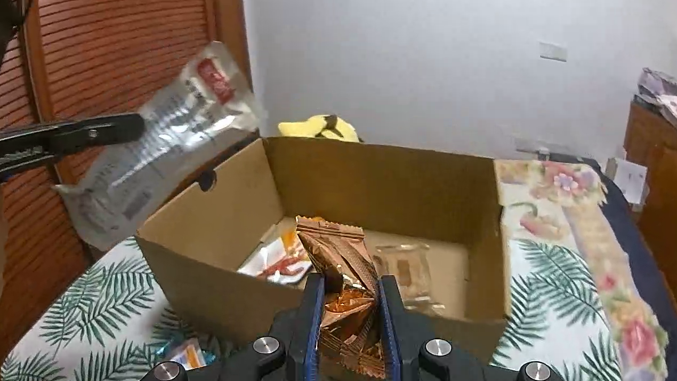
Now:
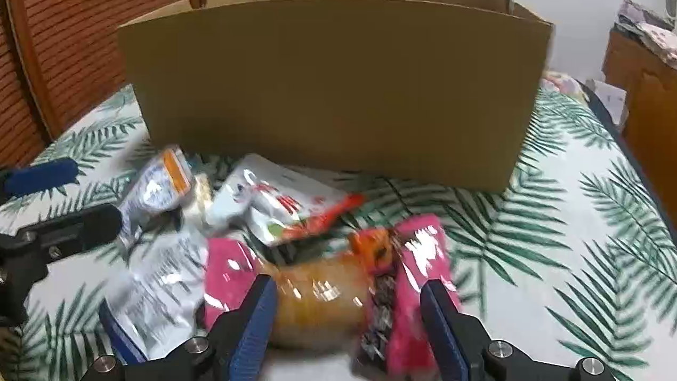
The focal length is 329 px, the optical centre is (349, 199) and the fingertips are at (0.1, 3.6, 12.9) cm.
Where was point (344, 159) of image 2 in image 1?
[333, 366]
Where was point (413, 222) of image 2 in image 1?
out of view
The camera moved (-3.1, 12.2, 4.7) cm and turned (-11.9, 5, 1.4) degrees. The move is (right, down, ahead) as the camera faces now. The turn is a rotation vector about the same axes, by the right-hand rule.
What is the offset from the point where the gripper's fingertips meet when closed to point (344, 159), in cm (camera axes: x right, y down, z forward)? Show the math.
Match in image 1: (333, 366)
Lens distortion: too large to triangulate
Estimated depth ≈ 22.9 cm
Right of the camera = (x - centre x) · depth / focal length = (344 - 349) · 22.9 / 329 = -0.3 cm
Down from the camera = (y - centre y) · depth / focal length = (159 - 199) · 22.9 / 329 = -2.8 cm
Offset = (right, down, depth) - fingertips = (-0.3, -2.8, 22.9) - (0.1, 3.6, 12.9) = (-0.4, -6.4, 10.0) cm
Between the fingers? no
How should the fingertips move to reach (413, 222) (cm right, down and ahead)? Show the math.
Match in image 1: out of view, so can't triangulate
Estimated depth ≈ 15.2 cm
Right of the camera = (x - centre x) · depth / focal length = (413 - 349) · 15.2 / 329 = 3.0 cm
Down from the camera = (y - centre y) · depth / focal length = (222 - 199) · 15.2 / 329 = 1.1 cm
Offset = (right, down, depth) - fingertips = (3.0, 1.1, 15.2) - (0.1, 3.6, 12.9) = (2.9, -2.5, 2.3) cm
Between the fingers? no
